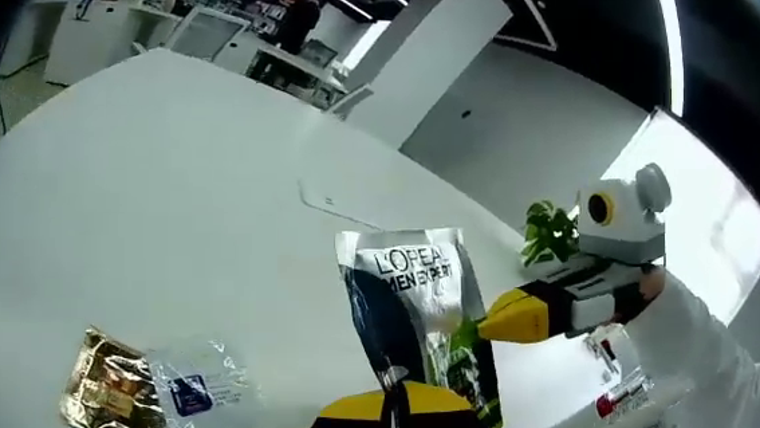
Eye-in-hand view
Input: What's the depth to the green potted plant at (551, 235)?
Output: 0.878m.
